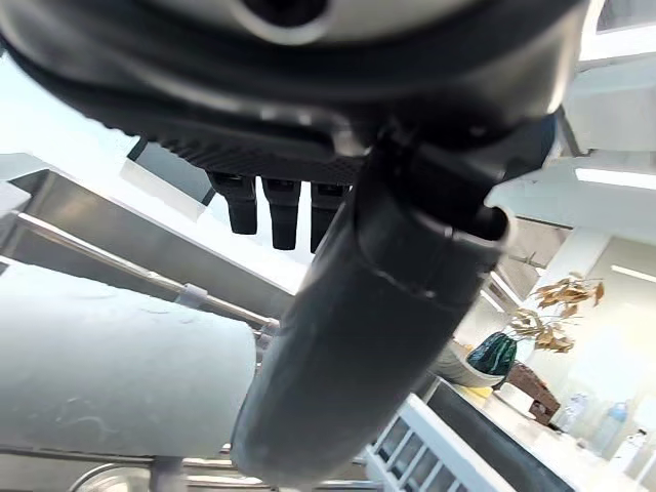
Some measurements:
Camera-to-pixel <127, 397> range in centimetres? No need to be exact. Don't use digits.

Fourteen centimetres.

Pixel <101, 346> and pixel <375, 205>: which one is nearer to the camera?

Pixel <375, 205>.

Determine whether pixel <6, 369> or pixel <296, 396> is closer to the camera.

Pixel <296, 396>.

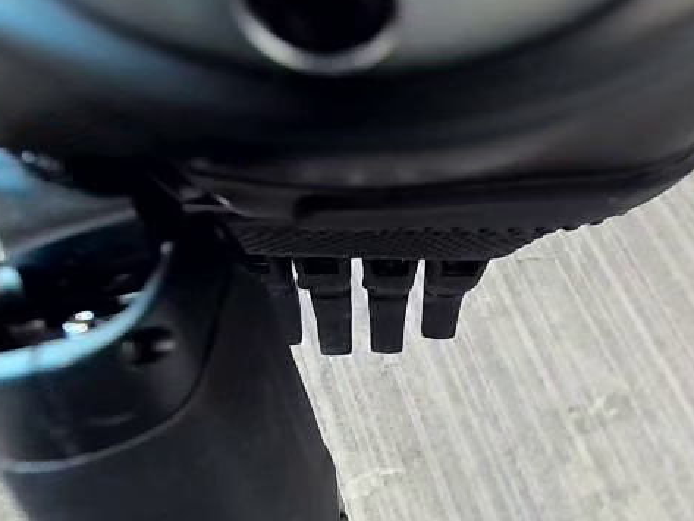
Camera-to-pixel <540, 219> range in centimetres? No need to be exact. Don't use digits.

Eight centimetres.

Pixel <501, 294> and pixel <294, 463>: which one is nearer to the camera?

Pixel <294, 463>.

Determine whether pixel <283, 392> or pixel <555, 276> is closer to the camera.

Pixel <283, 392>.

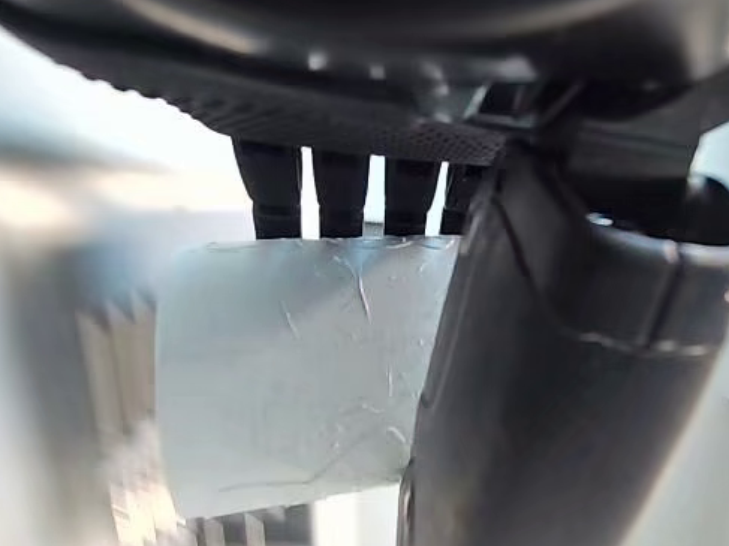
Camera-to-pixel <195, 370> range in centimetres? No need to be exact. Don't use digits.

Ten centimetres.

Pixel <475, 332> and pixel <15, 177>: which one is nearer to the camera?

Pixel <475, 332>.

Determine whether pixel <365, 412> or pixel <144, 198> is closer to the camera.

Pixel <365, 412>.

